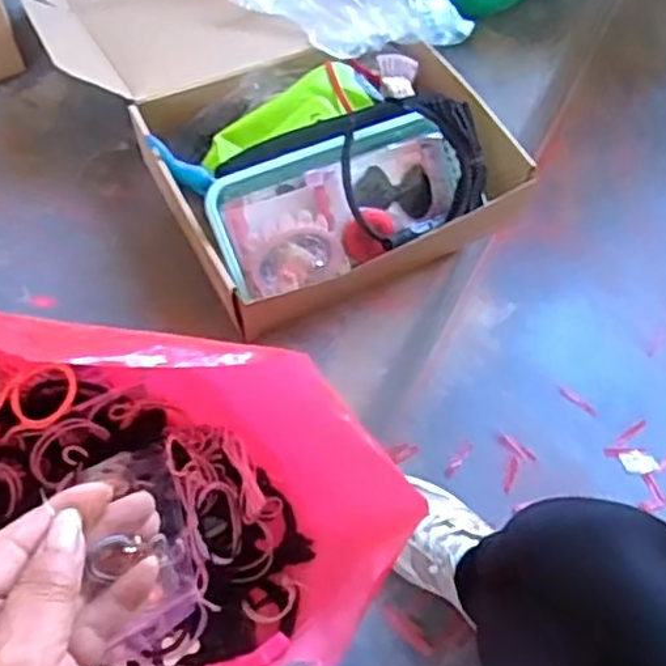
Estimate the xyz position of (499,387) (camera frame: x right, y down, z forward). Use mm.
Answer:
(199, 66, 928)

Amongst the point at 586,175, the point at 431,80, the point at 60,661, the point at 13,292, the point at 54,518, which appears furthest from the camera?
the point at 586,175

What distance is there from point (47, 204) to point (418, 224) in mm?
391

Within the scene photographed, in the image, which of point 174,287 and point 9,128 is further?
point 9,128

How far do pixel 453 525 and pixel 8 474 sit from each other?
1.348 ft

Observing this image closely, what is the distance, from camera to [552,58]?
3.236ft

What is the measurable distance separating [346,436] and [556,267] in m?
0.618

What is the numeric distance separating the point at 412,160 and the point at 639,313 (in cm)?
42.2

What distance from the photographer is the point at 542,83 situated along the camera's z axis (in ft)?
3.204

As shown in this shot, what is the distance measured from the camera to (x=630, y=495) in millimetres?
849

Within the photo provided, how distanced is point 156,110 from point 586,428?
58.9 centimetres

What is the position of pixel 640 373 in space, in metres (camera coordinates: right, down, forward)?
(0.375, 0.050, 0.936)

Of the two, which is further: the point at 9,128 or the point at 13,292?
the point at 9,128

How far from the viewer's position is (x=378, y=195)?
29.33 inches

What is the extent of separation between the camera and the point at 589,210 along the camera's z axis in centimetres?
108.5

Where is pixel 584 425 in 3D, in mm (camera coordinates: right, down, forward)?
(291, 108, 894)

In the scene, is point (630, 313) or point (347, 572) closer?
point (347, 572)

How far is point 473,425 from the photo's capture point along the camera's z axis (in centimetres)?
90.1

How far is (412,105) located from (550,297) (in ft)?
1.269

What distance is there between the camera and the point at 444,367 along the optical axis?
37.02 inches

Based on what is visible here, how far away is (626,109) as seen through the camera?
1.213m

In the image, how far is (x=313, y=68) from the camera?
0.819 meters

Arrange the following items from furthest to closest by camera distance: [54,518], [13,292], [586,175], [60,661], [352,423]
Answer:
[586,175] → [13,292] → [352,423] → [54,518] → [60,661]
